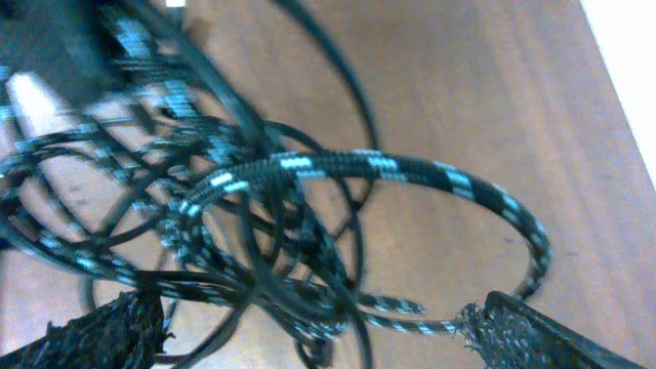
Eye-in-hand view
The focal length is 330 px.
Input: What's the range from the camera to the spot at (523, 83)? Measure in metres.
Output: around 0.37 metres
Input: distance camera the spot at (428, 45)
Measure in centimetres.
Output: around 35 centimetres
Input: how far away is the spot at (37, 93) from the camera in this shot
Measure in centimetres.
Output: around 27 centimetres
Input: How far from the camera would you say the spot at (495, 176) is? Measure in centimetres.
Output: around 35 centimetres
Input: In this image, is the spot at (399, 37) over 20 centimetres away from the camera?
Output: yes
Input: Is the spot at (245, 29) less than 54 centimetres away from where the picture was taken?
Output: yes
